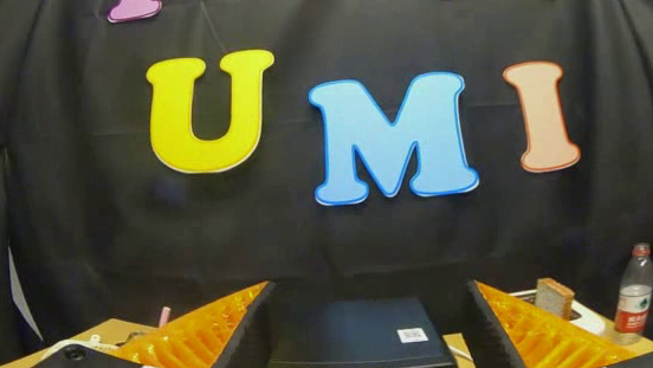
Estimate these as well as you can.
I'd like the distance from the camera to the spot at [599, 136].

70.8 centimetres

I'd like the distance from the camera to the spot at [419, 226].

75.6 centimetres

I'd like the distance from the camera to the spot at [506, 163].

74.5 centimetres

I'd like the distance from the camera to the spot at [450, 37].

76.6 centimetres

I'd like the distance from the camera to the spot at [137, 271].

78.6 centimetres

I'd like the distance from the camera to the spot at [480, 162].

74.9 centimetres

